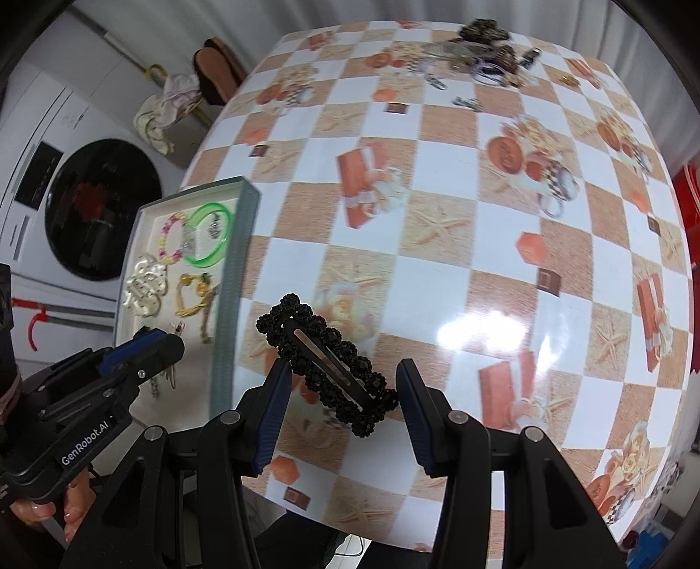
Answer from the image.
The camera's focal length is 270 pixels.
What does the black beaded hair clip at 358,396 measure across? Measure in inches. 1.1in
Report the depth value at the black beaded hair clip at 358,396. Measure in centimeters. 11.5cm
